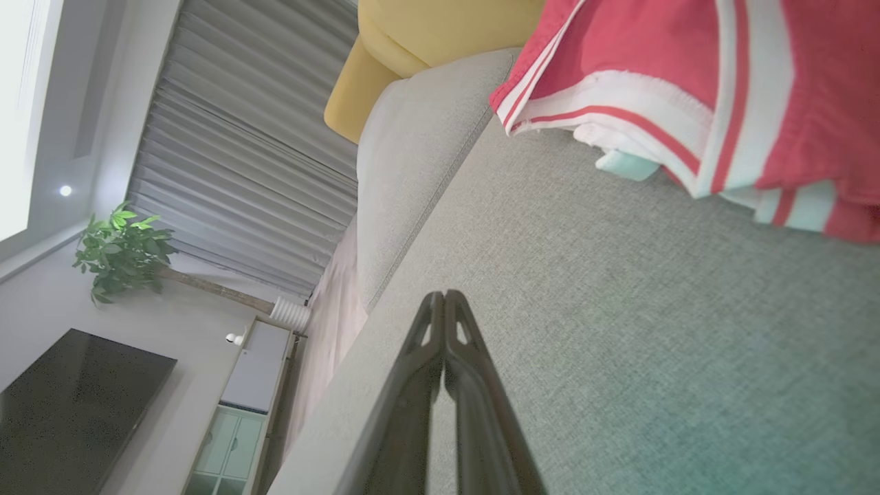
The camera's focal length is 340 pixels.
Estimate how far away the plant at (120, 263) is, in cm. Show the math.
Real size ~ 73.7 cm
Edges: (105, 303), (138, 219)
Size in pixels = sqrt((138 - 105)**2 + (303 - 219)**2) = 90 px
Depth = focal length * real size / size in pixels = 340 * 73.7 / 90 = 278.4 cm
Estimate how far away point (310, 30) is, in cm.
285.7
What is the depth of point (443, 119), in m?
0.599
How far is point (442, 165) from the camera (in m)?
0.560
